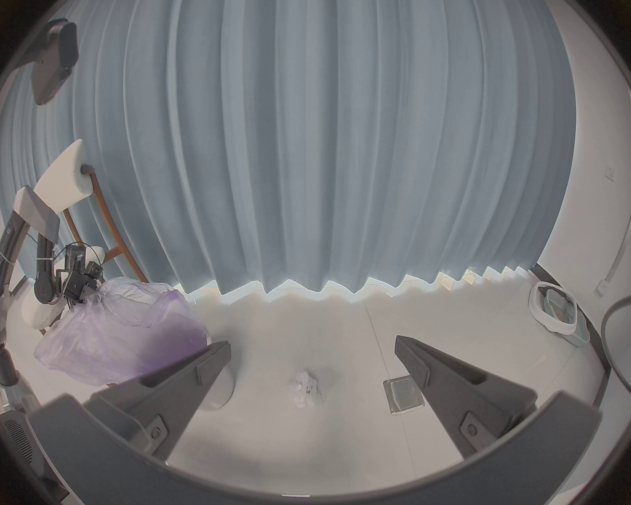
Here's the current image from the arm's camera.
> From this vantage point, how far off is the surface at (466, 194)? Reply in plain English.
Its depth is about 51.3 centimeters.
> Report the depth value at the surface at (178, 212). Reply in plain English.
57.6 centimeters from the camera.
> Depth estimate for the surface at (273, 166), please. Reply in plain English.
Maybe 53.3 centimeters.
